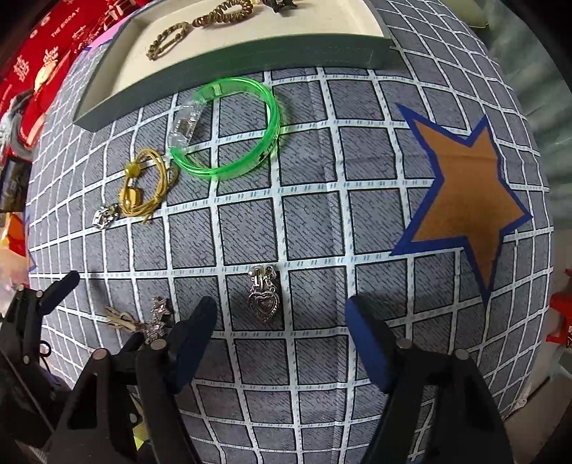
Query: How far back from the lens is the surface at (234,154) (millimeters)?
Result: 129 millimeters
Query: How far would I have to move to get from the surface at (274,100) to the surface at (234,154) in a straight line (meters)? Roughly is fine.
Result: 0.04 meters
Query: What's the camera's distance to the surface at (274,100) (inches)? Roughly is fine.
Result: 4 inches
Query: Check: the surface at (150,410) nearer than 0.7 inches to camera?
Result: No
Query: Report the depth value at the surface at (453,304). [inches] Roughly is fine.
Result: 4 inches
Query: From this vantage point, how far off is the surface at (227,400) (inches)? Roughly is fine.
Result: 5 inches
